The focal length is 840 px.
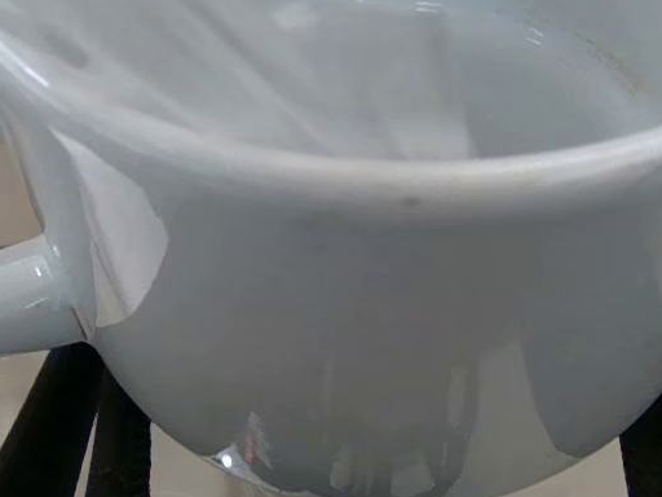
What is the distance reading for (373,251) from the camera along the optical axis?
6.4 centimetres

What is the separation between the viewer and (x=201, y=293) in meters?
0.073

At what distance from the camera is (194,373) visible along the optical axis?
8.4 cm

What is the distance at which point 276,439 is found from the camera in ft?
0.285

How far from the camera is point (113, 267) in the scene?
3.10 inches

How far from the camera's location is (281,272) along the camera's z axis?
0.067 meters

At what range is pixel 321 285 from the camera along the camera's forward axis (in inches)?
2.65

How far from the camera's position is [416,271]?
0.065m

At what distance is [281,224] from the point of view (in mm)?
63
